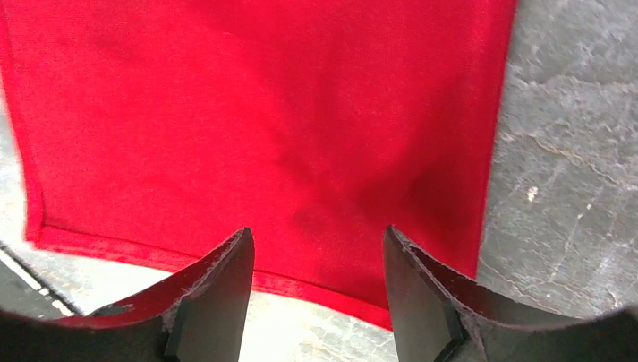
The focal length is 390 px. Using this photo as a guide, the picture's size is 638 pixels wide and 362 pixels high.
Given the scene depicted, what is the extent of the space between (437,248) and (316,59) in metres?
0.092

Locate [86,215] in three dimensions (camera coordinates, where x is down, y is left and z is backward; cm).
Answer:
(1.9, 12.6, -20.8)

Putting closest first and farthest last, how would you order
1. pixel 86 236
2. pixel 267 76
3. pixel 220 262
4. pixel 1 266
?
pixel 220 262, pixel 267 76, pixel 86 236, pixel 1 266

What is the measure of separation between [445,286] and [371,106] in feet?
0.277

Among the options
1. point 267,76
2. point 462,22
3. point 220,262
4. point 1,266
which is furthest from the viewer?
point 1,266

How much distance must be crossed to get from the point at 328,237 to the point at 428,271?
0.081 meters

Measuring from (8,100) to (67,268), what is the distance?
98 millimetres

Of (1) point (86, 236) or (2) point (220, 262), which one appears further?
(1) point (86, 236)

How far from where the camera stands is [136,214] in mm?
200

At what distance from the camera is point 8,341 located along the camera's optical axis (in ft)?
0.124

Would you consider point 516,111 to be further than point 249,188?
No

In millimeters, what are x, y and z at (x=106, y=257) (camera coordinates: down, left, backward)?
(42, 116, -211)

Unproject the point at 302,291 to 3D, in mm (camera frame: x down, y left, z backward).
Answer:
(54, 8, -187)

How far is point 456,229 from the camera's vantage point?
0.158 meters

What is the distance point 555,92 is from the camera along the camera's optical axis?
13.7 centimetres

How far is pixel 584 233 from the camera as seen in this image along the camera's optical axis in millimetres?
147

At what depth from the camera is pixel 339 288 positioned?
7.16 inches

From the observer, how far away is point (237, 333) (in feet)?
0.394

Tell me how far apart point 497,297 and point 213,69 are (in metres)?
0.138

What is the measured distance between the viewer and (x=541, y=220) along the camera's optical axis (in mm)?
150

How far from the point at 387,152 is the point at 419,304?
0.246 ft

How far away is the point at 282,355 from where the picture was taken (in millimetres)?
203

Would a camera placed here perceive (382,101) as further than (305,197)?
No
